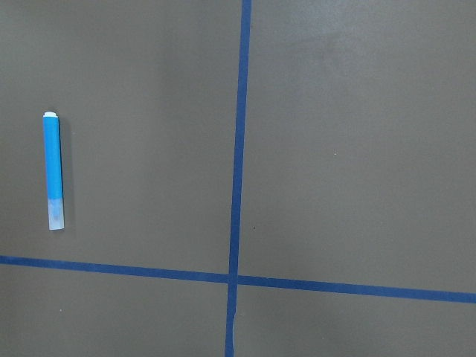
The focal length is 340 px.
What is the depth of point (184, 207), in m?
0.379
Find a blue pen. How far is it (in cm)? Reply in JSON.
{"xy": [50, 118], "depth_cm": 38.6}
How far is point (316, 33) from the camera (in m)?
0.354
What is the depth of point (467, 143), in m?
0.338
